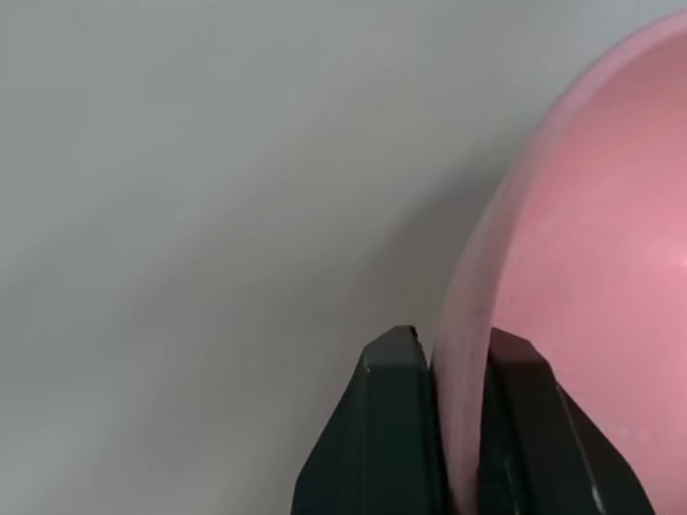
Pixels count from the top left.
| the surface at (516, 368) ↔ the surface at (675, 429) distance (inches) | 3 |
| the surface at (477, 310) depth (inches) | 3 |
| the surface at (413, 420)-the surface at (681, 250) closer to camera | surface at (413, 420) |
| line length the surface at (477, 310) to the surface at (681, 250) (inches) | 3 |
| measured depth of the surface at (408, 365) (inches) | 3 |
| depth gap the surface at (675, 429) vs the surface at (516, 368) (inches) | 2 |
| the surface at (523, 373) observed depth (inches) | 3 |
